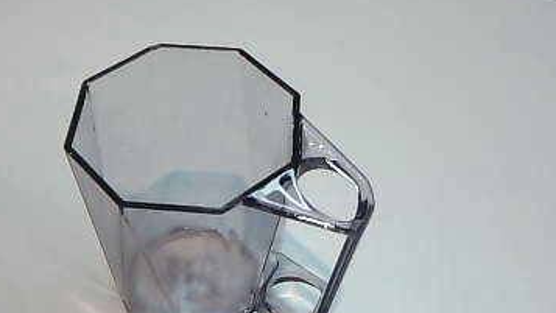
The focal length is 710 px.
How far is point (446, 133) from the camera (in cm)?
37.1
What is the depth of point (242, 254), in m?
0.246
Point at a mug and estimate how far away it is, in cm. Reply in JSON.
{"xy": [192, 145], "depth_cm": 28.8}
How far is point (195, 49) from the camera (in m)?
0.252
